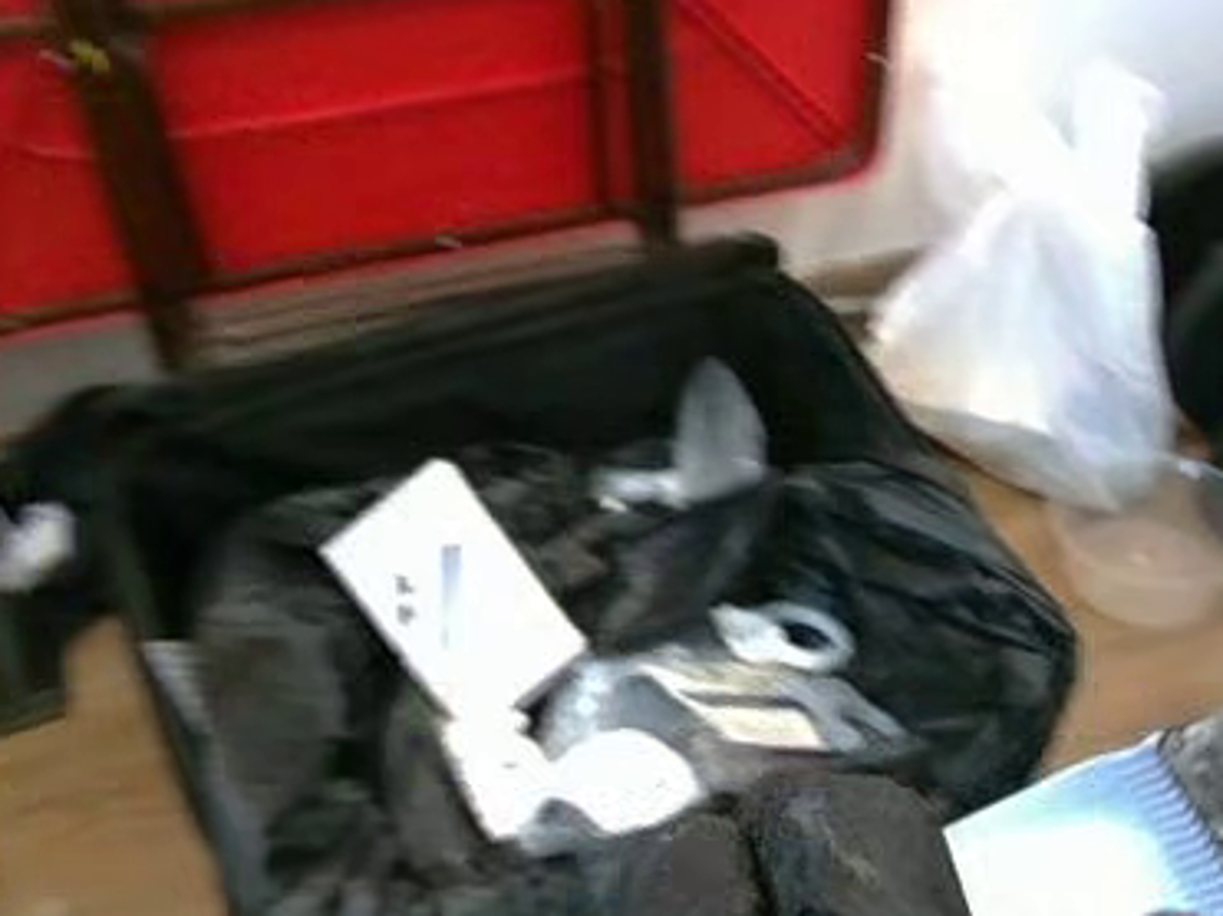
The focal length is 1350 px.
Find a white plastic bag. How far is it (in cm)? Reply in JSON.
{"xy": [1020, 350], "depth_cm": 116.3}
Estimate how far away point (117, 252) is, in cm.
104.9
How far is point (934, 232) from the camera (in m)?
1.348
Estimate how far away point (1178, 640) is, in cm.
106.3
